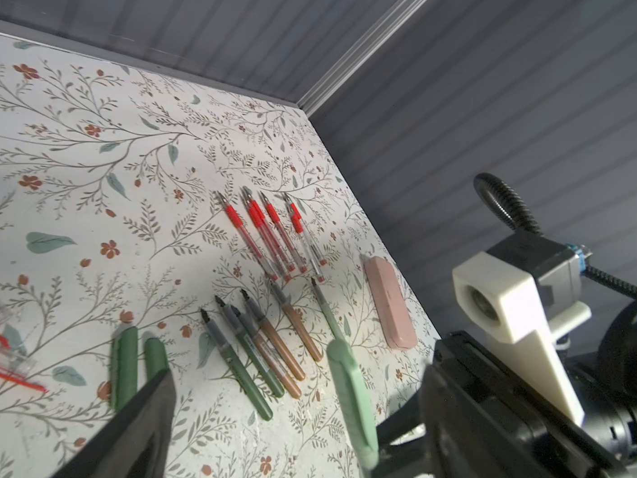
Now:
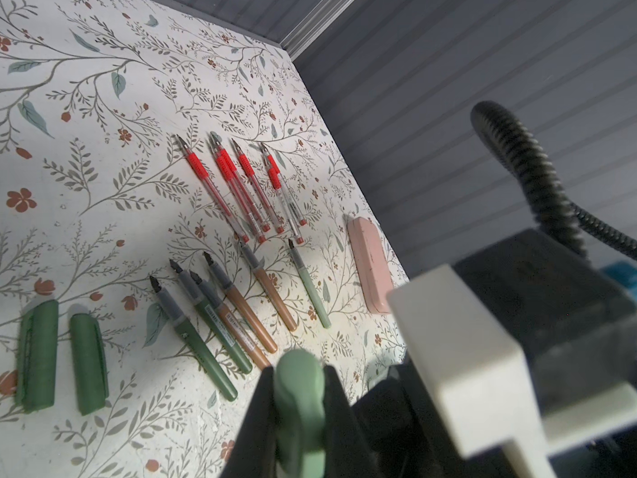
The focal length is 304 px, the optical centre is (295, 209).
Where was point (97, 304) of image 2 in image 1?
[162, 331]
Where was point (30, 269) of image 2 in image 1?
[117, 302]
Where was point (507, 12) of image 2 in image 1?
[498, 70]
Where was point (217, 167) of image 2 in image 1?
[249, 216]
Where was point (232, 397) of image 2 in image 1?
[268, 417]
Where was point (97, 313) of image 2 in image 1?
[163, 339]
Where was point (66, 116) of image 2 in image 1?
[137, 182]
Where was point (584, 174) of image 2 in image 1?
[589, 209]
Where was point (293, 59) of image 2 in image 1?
[309, 116]
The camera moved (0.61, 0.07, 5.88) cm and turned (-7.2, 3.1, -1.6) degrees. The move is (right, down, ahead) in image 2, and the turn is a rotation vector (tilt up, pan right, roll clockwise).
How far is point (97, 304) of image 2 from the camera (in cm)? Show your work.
Match in image 1: (162, 331)
Lens distortion: small, but non-square pixels can throw off triangulation
Estimated depth ≈ 22.1 cm
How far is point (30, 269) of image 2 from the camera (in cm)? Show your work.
Match in image 1: (117, 302)
Lens distortion: small
Without the rotation = (117, 302) rotated by (7.2, -3.1, 1.6) degrees = (98, 259)
Disparity in x = 98 - 30 = 68 px
Pixels from centre = 98 - 295 = -197 px
Depth = (focal length · move right - pixels from centre · move ahead) / disparity = (304 · 0.61 - (-197) · 5.88) / 68 = (185.44 - (-1158.36)) / 68 = 1343.8 / 68 = 19.8 cm
